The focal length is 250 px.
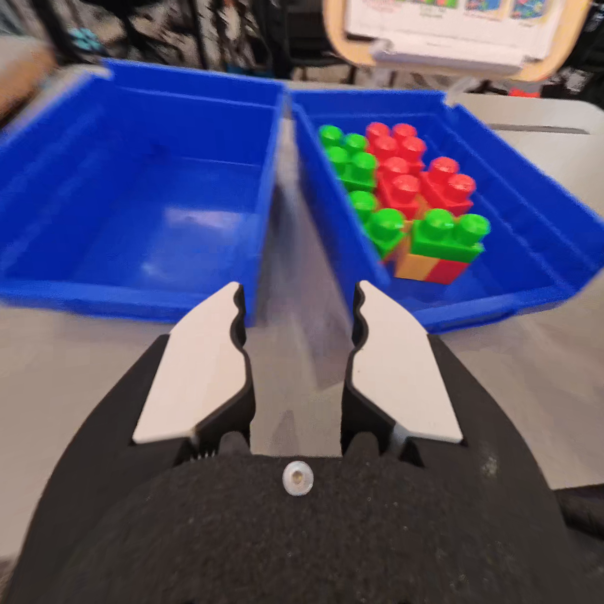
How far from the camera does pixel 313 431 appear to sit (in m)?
0.202

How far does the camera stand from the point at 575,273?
0.228 metres

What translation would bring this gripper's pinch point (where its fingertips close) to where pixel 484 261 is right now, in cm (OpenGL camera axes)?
(21.9, 3.9, -15.9)

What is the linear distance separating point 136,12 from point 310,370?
10.467 ft

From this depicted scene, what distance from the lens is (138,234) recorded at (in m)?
0.292

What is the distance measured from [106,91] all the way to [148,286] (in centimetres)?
23.5

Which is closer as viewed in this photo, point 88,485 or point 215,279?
point 88,485

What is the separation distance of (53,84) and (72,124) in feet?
1.245

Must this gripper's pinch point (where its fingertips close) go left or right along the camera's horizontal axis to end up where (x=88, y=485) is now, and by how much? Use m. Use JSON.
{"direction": "left", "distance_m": 0.042}

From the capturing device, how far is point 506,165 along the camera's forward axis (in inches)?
10.65

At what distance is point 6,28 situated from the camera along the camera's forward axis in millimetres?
736

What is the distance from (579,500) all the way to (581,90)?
12.267ft

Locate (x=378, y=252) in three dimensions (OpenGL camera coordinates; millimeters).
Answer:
(73, 47, -244)

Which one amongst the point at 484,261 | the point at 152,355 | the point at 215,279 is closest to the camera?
the point at 152,355

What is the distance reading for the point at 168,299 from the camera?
19.6 centimetres

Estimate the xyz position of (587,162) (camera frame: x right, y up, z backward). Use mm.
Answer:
(542, 264, -481)

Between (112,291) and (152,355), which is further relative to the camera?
(112,291)

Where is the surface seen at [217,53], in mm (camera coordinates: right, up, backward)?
(-760, 2230, -2273)

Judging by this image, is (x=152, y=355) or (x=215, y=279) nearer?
(x=152, y=355)

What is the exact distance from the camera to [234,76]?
0.995ft

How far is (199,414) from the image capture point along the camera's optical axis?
0.064 meters

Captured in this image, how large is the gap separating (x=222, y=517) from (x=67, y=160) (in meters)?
0.345

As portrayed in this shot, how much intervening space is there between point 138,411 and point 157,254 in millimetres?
257

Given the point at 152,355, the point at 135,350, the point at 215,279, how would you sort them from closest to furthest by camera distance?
1. the point at 152,355
2. the point at 135,350
3. the point at 215,279

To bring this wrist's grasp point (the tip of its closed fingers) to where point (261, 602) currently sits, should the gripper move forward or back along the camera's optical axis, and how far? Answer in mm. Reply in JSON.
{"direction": "back", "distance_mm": 107}

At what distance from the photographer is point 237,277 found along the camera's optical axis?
27.2 centimetres

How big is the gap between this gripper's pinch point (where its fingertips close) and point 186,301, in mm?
103
